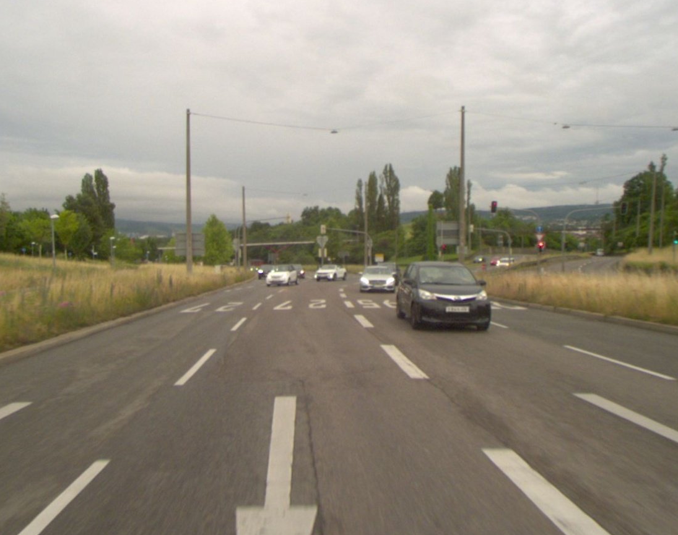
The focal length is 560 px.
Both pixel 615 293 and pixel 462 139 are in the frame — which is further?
pixel 462 139

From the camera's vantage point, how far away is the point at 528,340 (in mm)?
11796

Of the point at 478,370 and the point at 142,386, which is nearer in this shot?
the point at 142,386

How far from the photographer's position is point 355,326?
14.0m

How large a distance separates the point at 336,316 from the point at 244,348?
5.34 m

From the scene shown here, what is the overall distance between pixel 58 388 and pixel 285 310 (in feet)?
39.4

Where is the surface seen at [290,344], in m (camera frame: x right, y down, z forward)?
(-1.05, 1.57, 11.44)

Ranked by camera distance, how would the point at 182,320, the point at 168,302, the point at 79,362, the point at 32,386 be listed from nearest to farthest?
1. the point at 32,386
2. the point at 79,362
3. the point at 182,320
4. the point at 168,302

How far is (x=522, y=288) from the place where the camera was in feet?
74.3

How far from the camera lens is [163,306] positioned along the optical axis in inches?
800

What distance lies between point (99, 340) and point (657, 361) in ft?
36.2

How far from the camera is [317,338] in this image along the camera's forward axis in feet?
38.7

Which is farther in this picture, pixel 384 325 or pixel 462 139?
pixel 462 139

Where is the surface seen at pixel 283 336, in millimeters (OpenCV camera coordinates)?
(-1310, 1566, 12656)

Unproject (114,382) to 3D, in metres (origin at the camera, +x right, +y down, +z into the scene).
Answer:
(-3.31, 1.68, 7.99)

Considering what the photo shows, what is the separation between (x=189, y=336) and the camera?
43.1ft

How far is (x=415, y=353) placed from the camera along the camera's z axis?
10.0m

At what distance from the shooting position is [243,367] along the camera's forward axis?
9.05 m

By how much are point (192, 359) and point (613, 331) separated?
976 cm

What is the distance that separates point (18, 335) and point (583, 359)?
10.3 metres

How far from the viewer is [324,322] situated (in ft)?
49.1

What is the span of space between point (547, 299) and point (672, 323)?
625cm

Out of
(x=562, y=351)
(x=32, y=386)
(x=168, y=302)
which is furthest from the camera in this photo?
(x=168, y=302)
